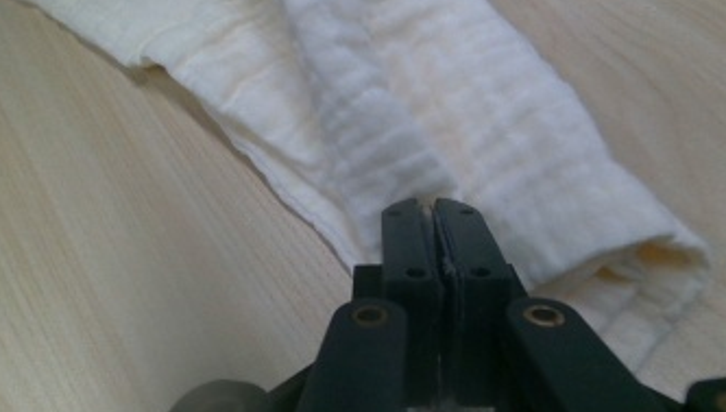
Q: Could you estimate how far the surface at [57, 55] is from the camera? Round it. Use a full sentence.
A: Looking through the camera, the surface at [57, 55] is about 17 cm away.
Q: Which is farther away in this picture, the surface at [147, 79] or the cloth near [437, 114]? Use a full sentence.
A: Comparing how far the surface at [147, 79] and the cloth near [437, 114] are from the camera, the farther is the surface at [147, 79].
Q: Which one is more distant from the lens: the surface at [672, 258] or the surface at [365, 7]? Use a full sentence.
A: Looking at the surface at [672, 258] and the surface at [365, 7], the one further back is the surface at [365, 7].
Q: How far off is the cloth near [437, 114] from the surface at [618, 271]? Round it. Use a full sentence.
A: Taking depth into account, the surface at [618, 271] and the cloth near [437, 114] are 6 cm apart.
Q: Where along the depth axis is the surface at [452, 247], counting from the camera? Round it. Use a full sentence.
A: As far as I can tell, the surface at [452, 247] is 8 cm from the camera.
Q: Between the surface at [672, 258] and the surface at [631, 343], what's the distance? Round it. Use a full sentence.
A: distance from the surface at [672, 258] to the surface at [631, 343] is roughly 2 cm
